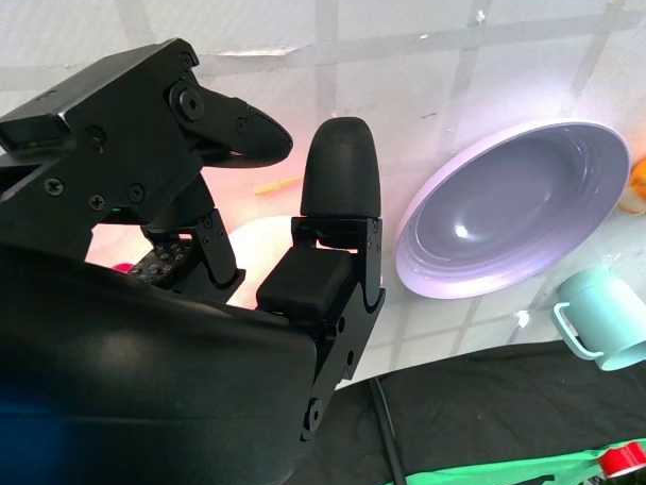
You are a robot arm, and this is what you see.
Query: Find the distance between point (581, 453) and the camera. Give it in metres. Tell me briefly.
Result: Approximately 0.855 m.
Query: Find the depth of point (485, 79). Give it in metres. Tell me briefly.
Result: 0.260 m or so.
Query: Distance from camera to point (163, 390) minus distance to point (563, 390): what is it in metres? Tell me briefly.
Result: Something like -0.850 m.
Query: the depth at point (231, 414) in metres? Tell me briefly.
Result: Roughly 0.073 m from the viewpoint.
